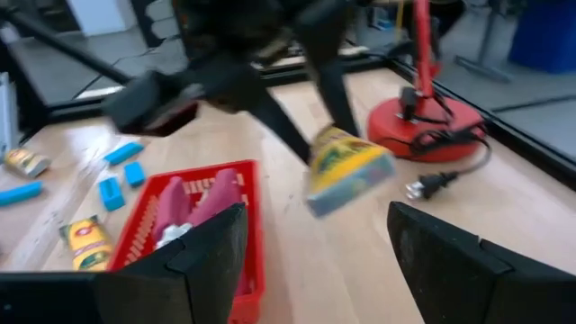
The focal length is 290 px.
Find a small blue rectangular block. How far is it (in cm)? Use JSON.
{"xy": [132, 148], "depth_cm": 44.3}
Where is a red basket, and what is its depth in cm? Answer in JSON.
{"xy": [135, 247], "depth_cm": 23.5}
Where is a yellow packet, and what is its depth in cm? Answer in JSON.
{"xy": [83, 234], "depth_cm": 28.7}
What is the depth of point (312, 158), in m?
0.142
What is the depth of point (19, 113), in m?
0.528
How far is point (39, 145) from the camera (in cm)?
50.6
